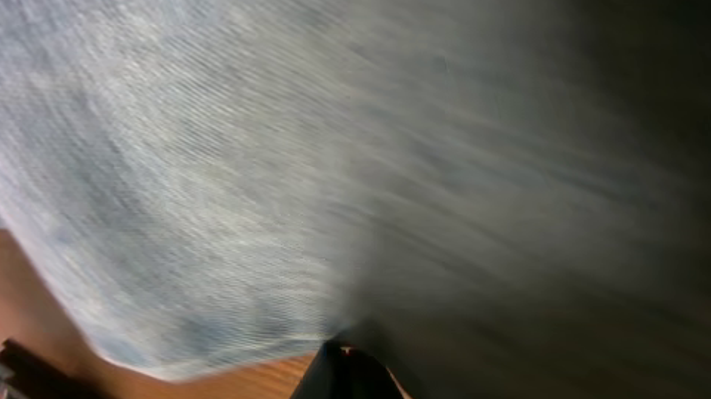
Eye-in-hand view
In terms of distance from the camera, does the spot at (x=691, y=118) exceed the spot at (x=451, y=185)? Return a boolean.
False
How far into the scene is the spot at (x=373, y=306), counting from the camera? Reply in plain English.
Maybe 120 mm.
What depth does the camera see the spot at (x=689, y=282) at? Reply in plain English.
About 82 mm from the camera.
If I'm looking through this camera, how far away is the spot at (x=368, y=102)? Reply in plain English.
Roughly 91 mm.
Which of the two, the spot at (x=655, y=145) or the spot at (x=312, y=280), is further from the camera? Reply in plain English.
It would be the spot at (x=312, y=280).
